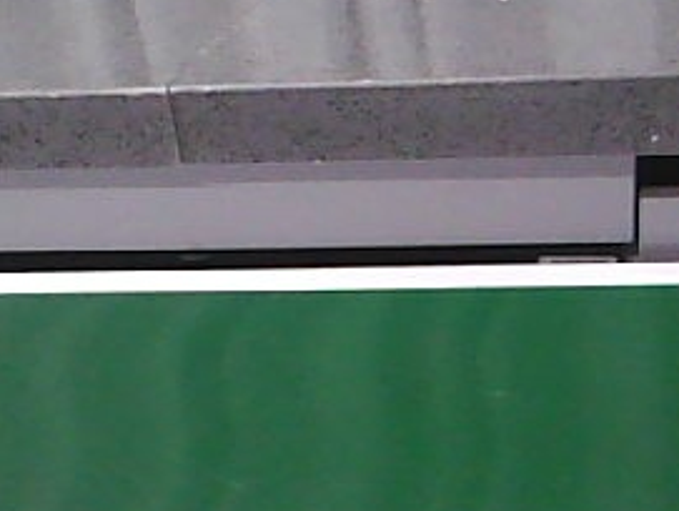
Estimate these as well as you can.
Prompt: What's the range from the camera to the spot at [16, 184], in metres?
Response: That's 0.639 metres.

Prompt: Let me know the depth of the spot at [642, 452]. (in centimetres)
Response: 32.6 centimetres from the camera.

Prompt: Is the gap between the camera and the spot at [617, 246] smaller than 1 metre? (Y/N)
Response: Y

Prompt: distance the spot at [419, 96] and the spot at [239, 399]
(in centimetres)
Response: I get 24.3 centimetres.

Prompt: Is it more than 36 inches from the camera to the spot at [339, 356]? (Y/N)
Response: N

